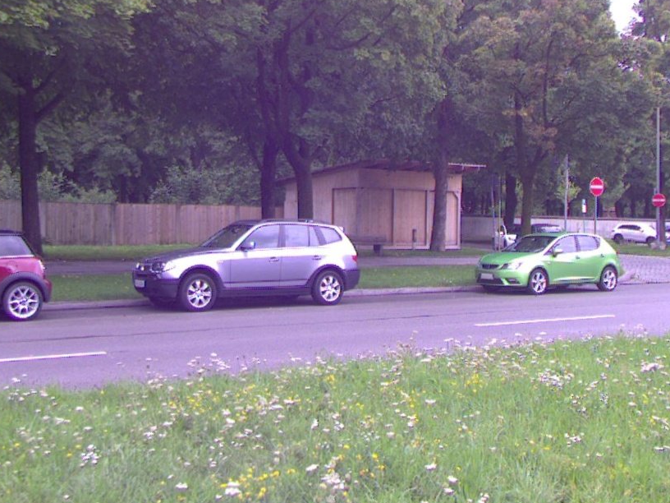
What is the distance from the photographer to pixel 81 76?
23693 mm

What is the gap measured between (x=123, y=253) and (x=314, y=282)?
1012 centimetres

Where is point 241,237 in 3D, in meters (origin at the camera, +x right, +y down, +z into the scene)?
(-1.74, -0.25, 14.89)

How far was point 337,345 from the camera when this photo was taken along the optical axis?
9514mm

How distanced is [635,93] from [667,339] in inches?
621

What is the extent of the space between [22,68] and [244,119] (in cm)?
643

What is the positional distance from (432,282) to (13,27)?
36.7ft

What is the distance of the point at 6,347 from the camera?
29.8 feet

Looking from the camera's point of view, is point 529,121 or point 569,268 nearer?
point 569,268

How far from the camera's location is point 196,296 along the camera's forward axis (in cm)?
1436

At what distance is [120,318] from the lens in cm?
1215

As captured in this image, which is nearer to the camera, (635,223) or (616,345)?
(616,345)

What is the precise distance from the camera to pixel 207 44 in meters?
22.2

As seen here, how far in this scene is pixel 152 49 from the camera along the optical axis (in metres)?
22.0

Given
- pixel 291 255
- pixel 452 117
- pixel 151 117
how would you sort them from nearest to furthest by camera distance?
1. pixel 291 255
2. pixel 151 117
3. pixel 452 117

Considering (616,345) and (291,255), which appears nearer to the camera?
(616,345)

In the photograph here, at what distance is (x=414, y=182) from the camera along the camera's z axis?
37262mm

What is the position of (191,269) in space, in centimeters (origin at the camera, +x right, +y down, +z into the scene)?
(-259, 31, 1437)

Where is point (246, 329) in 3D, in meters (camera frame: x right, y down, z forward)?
(-1.18, 0.99, 10.68)

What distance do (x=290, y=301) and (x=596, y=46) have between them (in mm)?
14382

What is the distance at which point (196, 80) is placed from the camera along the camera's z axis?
22346 millimetres

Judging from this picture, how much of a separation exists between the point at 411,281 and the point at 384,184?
17030 mm

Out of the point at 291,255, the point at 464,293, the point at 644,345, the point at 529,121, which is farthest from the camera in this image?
the point at 529,121
